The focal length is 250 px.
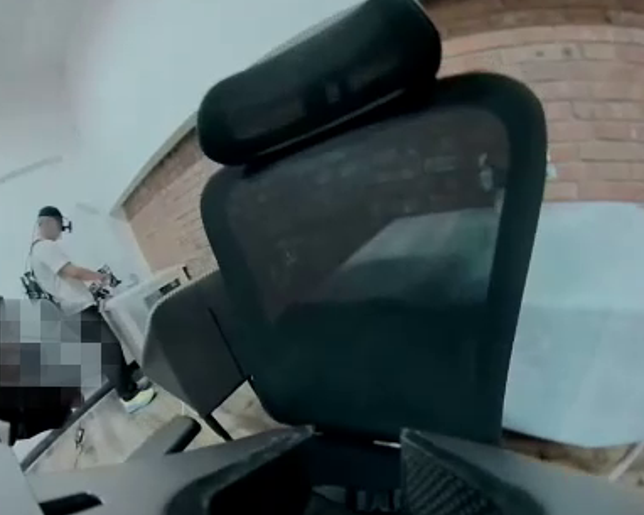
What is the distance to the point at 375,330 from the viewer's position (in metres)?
0.312

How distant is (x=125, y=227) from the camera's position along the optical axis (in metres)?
2.044

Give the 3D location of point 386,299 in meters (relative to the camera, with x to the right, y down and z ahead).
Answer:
(0.078, 0.050, 0.297)

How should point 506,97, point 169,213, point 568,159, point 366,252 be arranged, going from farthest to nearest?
point 169,213
point 568,159
point 366,252
point 506,97

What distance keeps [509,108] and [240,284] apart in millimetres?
447

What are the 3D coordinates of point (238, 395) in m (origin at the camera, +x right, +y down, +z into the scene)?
(-0.501, 0.772, 1.299)

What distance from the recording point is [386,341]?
305 mm

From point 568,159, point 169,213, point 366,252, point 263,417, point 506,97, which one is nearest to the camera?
point 506,97

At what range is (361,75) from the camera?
0.266m

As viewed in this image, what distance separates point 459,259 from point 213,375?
0.738 meters

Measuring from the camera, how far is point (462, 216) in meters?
0.237

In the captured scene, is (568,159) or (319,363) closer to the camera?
(319,363)

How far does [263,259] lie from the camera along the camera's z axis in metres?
0.402

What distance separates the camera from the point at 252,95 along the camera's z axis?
34.4cm

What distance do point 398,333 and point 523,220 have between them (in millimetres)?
190

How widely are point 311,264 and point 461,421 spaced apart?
0.299 meters

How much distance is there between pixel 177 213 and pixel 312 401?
158.4cm

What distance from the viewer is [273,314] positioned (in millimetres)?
411

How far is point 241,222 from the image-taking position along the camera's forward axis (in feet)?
1.366

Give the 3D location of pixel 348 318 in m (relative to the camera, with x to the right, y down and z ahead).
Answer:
(0.035, 0.081, 0.333)

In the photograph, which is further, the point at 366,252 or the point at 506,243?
the point at 366,252

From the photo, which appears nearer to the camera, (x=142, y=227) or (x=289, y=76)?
(x=289, y=76)

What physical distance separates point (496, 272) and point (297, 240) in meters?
0.253
